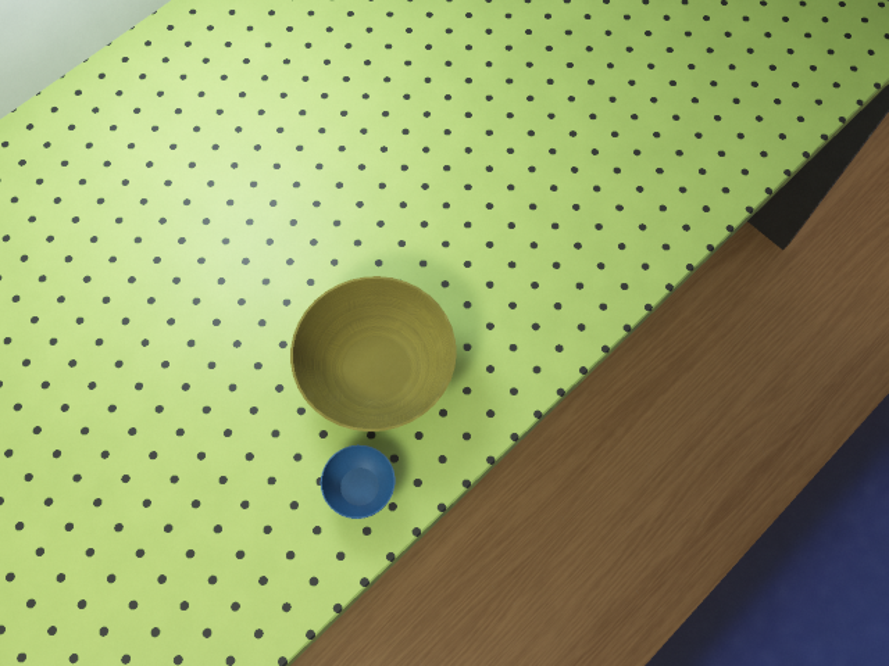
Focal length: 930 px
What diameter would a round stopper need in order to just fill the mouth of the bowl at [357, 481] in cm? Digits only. 7.8
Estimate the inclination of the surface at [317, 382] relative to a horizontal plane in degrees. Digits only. 50
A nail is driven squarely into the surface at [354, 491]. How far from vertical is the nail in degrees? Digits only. 0
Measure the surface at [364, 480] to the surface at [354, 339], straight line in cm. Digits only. 17.0
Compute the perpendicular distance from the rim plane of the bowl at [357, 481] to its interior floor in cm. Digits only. 2.7
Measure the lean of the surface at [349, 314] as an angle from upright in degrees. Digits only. 42
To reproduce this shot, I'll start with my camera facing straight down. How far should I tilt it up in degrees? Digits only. 22
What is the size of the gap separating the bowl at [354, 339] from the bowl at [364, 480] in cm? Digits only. 1.9
